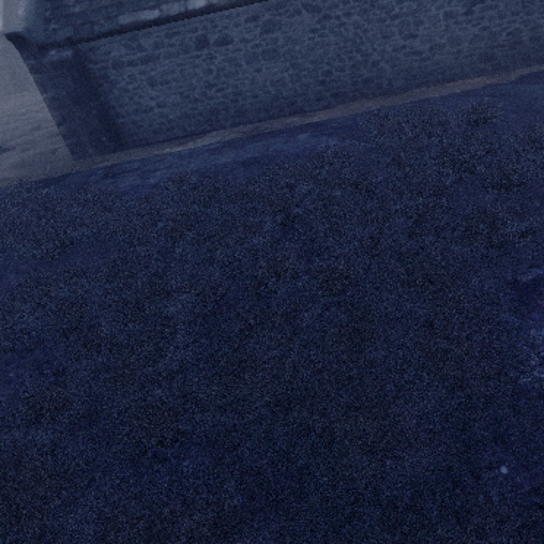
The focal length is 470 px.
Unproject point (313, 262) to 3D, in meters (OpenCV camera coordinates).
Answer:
(0.57, -0.14, 6.14)

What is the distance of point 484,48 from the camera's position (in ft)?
34.8

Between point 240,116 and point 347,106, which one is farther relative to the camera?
point 240,116

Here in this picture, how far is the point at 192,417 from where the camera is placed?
13.7 ft

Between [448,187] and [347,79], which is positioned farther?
[347,79]

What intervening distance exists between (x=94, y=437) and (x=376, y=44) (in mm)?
10334

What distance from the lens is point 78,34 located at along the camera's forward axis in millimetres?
11472

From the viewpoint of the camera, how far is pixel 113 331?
17.8ft

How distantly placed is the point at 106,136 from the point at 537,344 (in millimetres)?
11789

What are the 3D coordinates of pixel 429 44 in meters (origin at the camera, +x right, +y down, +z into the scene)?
(3.84, -5.54, 10.70)

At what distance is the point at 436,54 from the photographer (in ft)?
35.5

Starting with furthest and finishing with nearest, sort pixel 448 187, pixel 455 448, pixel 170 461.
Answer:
pixel 448 187
pixel 170 461
pixel 455 448

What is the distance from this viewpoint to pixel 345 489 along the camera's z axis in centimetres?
328

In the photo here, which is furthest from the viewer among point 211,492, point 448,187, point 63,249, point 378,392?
point 63,249

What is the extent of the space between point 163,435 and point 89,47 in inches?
428

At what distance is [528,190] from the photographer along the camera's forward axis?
591 cm

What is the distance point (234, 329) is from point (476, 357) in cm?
242

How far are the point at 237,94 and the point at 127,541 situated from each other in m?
10.8

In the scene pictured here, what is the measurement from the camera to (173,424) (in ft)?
13.6

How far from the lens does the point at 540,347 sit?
405 cm

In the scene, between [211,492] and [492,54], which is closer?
[211,492]

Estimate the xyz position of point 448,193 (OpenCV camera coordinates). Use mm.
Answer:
(2585, -1147, 6527)

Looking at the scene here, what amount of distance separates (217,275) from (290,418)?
7.88 ft
